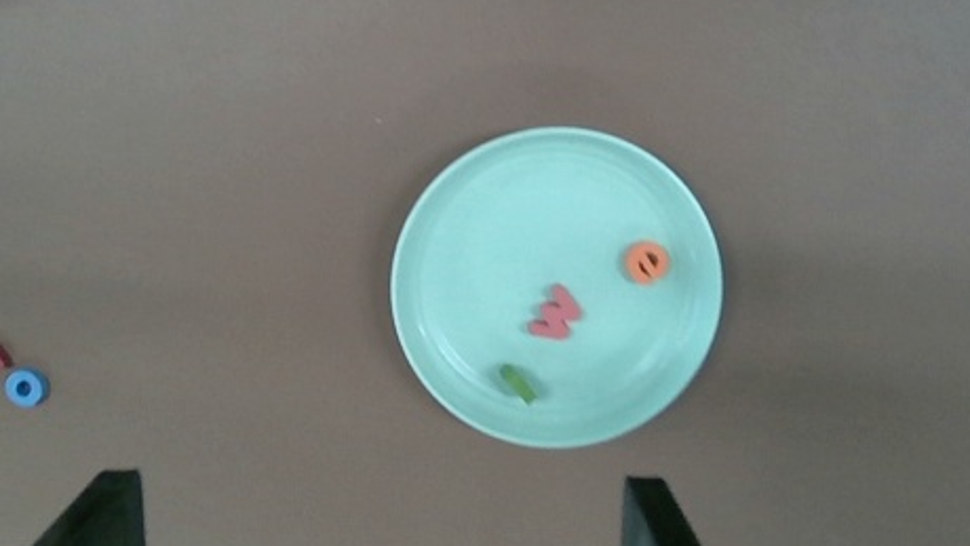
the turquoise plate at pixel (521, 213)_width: 198 millimeters.
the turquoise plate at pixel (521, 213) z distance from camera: 506 millimeters.
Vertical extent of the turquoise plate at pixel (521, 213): 20 millimeters.
